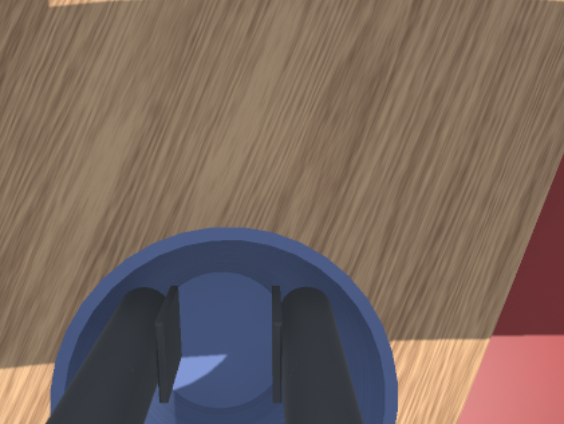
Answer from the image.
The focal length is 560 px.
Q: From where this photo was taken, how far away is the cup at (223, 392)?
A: Roughly 0.199 m.
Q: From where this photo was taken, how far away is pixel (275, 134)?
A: Roughly 0.210 m.
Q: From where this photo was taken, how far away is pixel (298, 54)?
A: Roughly 0.212 m.
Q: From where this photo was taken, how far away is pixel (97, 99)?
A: Roughly 0.202 m.
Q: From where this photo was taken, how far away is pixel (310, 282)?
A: Roughly 0.147 m.
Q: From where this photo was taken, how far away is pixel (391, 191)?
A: Roughly 0.214 m.
